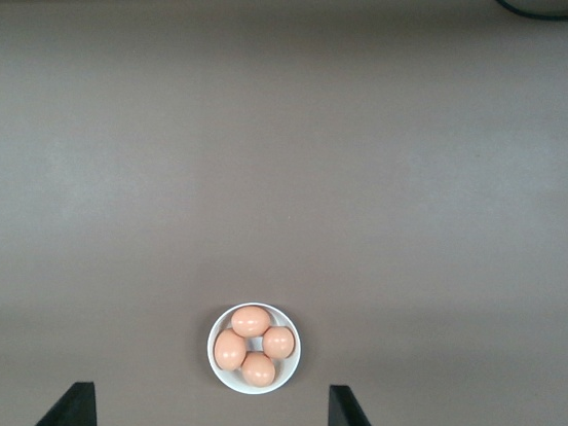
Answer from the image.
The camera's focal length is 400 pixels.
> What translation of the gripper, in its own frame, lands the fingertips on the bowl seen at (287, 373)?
right by 2.8 inches, down by 5.5 inches, forward by 13.2 inches
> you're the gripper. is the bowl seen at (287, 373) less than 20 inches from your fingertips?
yes
